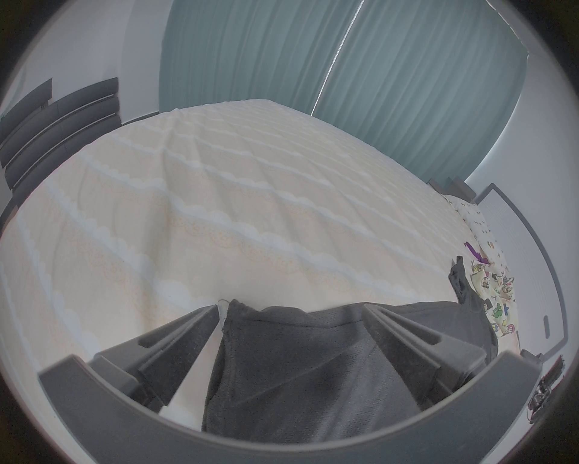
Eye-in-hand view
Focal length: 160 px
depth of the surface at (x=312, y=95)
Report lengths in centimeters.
Roughly 99.6 cm from the viewpoint.

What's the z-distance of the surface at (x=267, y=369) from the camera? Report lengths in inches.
Depth: 2.9 in.

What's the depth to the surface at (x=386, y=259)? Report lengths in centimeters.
About 19.3 cm from the camera.

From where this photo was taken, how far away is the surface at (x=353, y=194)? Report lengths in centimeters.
Around 27.8 cm.

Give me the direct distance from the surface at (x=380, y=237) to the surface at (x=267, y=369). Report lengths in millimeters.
They're about 223 mm apart.

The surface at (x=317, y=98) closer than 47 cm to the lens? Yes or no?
No.

